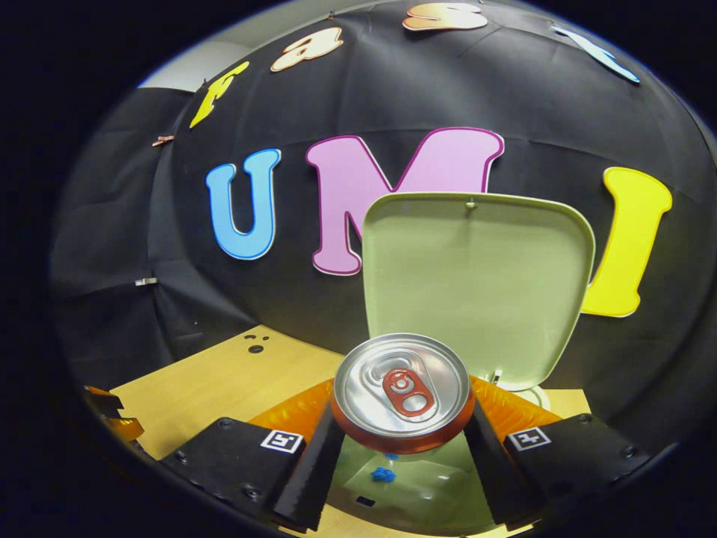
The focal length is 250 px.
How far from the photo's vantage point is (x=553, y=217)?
4.59 inches

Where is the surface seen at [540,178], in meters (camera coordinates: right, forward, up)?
(0.253, 0.247, 0.154)

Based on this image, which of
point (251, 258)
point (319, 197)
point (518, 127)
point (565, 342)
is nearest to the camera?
point (565, 342)

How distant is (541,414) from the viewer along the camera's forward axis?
0.063 meters

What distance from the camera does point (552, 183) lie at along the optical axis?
23.9 centimetres

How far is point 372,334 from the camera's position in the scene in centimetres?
23.8

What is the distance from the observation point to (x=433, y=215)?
0.170 m

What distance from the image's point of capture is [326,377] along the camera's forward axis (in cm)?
59.6

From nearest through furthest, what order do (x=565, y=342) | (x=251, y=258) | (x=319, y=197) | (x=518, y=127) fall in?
(x=565, y=342), (x=518, y=127), (x=319, y=197), (x=251, y=258)

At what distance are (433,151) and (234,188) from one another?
1.672ft

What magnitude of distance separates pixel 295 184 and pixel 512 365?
0.507 meters

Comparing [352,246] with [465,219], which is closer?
[465,219]

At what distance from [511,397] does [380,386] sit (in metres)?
0.072

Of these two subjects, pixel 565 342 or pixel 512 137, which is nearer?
pixel 565 342

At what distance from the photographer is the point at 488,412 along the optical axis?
7.9 cm

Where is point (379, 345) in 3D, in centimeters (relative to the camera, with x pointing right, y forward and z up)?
(0.8, 9.3, -3.5)

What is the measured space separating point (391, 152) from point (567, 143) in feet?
0.940

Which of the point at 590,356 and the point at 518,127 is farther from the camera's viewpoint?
the point at 590,356

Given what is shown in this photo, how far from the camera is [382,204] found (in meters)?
0.191

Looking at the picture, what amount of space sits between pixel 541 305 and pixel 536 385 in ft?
0.304

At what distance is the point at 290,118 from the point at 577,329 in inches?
30.04

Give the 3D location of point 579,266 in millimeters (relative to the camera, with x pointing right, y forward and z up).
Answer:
(150, 112, 4)

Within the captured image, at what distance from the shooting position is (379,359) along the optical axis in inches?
3.47
